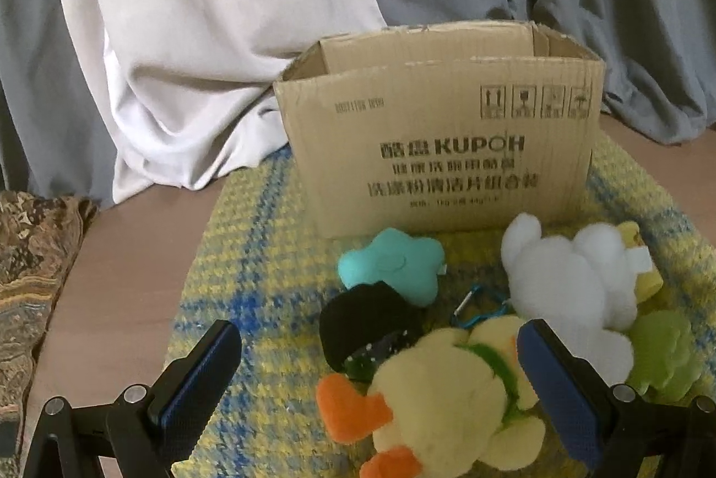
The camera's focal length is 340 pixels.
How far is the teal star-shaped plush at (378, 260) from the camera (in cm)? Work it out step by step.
Actual size ≈ 7.1 cm
Opposite edges: (347, 252), (437, 275)
Apparent size = √((437 - 347)² + (275 - 252)²) = 93 px
Distance from the camera = focal length × actual size / apparent size = 340 × 7.1 / 93 = 26.0 cm
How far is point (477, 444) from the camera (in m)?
0.13
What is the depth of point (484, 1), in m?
0.38
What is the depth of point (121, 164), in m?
0.47
